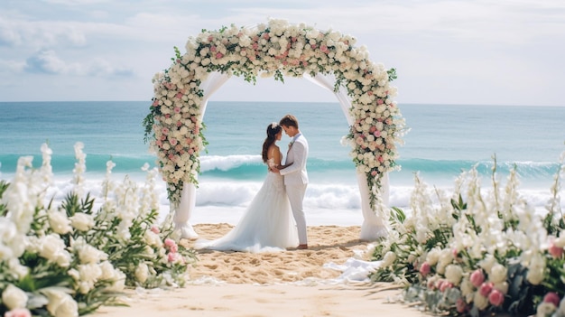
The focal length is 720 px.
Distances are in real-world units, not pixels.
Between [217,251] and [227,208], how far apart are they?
7396mm

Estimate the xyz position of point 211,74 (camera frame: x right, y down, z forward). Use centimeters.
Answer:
(-103, -122, 1040)

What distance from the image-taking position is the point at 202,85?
10.4m

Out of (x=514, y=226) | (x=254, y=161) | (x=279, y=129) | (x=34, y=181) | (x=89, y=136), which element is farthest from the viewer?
(x=89, y=136)

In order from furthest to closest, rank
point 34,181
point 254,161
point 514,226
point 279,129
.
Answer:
point 254,161 > point 279,129 > point 514,226 > point 34,181

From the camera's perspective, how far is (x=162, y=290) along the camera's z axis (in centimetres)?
588

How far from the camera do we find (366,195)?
33.3 ft

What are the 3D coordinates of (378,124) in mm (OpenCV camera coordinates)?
(1331, -475, 9906)

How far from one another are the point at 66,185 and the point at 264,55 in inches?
477

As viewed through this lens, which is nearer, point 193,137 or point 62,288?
point 62,288

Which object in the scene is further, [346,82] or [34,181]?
[346,82]

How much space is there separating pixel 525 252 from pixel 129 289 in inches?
120

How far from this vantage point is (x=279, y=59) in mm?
9977

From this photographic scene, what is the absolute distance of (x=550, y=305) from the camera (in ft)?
13.4

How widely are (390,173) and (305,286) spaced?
52.8 feet

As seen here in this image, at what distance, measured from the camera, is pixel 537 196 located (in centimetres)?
1864

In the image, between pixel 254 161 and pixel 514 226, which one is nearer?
pixel 514 226

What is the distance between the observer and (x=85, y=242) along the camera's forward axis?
16.3 ft

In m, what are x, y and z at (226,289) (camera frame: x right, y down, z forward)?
(-0.50, 1.19, 6.48)

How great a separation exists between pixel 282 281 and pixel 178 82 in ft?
12.7

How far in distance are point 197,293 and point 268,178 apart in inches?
152

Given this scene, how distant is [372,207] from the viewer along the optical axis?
10117 mm

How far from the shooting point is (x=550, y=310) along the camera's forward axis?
409 centimetres
